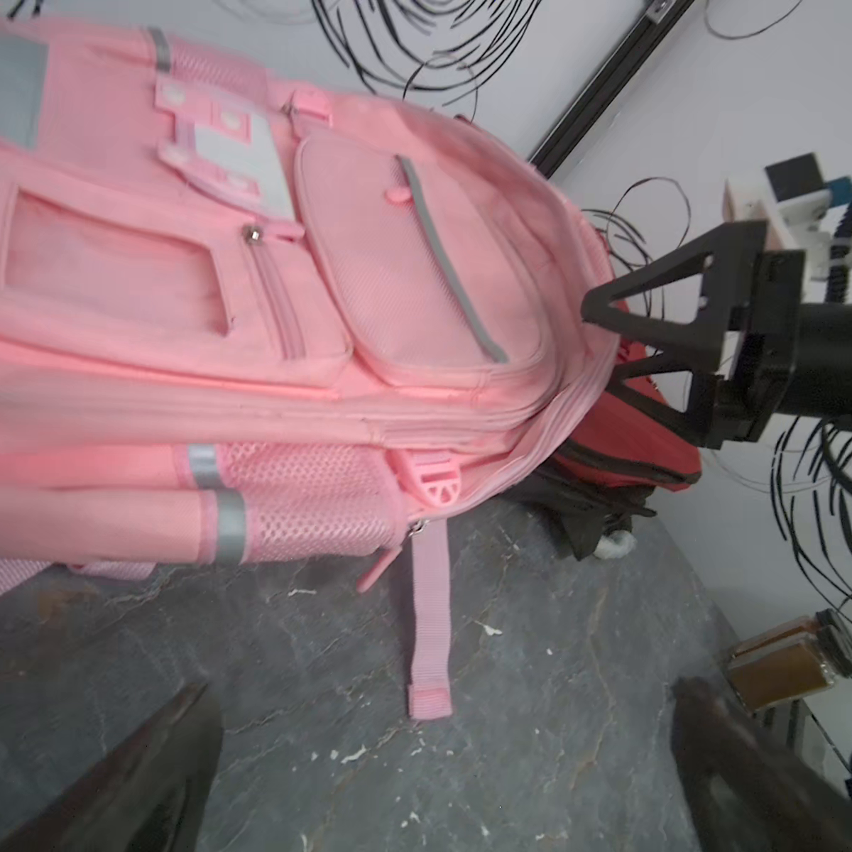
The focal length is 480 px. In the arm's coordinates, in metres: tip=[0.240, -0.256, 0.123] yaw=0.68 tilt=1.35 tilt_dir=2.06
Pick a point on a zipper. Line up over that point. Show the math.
Zipper: at (288, 326)
Going straight down, the gripper lands at: (192, 817)
Error right in the picture ~ -0.043 m, after correcting for the viewing angle (in raw pixels, the point is right of the landing spot)
Error up in the picture ~ 0.160 m
Picture right, in the arm's axes = (cos(yaw), sin(yaw)) = (cos(0.68), sin(0.68)) = (0.778, 0.629)
Picture up, in the arm's axes = (-sin(yaw), cos(yaw)) = (-0.629, 0.778)
Move = error right * picture right + error up * picture up = -0.043 * (0.778, 0.629) + 0.160 * (-0.629, 0.778) = (-0.134, 0.097) m
Goal = tip + move = (0.240, -0.256) + (-0.134, 0.097) = (0.106, -0.159) m
Distance to move = sqrt((-0.134)**2 + 0.097**2) = 0.165 m
Already lined up (within 0.02 m)? 0.165 >= 0.02, so no
